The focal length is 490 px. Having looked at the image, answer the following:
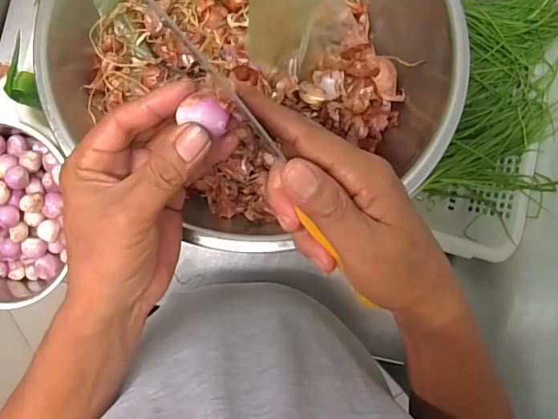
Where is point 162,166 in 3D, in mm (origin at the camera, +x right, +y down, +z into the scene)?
(-61, -23, 252)

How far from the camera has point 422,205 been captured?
60.3 cm

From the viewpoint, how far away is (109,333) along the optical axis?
0.940 feet

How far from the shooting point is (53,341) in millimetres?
287

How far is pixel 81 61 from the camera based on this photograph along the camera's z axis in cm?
42.2

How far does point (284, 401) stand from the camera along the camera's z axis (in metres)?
0.296

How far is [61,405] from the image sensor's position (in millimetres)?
309

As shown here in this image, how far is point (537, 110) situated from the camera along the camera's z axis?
1.708 ft

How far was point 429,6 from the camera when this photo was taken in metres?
0.385

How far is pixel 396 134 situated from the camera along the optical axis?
16.55 inches
